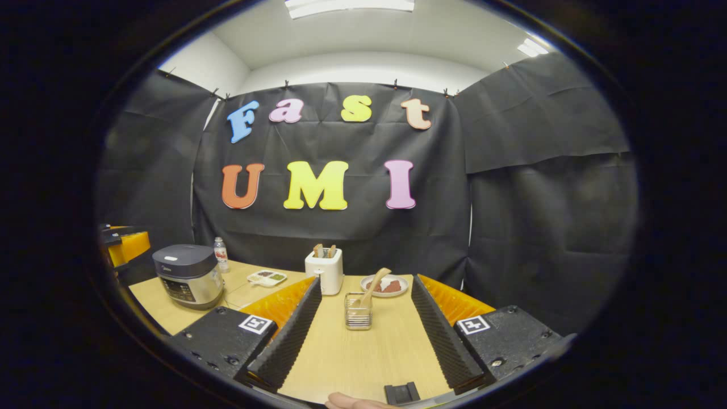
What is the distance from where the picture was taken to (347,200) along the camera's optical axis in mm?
979

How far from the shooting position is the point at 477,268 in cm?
87.3

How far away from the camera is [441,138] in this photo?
1007 mm

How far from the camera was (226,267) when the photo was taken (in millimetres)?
647

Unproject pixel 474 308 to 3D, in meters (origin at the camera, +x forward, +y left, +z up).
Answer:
(0.079, -0.066, -0.069)

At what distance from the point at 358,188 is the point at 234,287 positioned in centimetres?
82.4

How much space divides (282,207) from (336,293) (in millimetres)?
604

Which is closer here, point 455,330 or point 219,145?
point 455,330

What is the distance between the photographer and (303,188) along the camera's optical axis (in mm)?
967

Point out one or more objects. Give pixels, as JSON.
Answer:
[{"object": "rice cooker", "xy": [187, 275]}]

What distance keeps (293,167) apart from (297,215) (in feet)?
1.024

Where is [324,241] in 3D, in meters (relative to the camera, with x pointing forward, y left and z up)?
(0.950, 0.216, -0.204)

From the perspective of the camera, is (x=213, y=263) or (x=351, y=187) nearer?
(x=213, y=263)

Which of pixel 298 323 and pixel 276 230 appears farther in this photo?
pixel 276 230

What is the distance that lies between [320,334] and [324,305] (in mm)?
169

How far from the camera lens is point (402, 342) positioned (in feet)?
1.084

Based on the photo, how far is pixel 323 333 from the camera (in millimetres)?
368

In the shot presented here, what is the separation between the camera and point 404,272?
98.7 centimetres
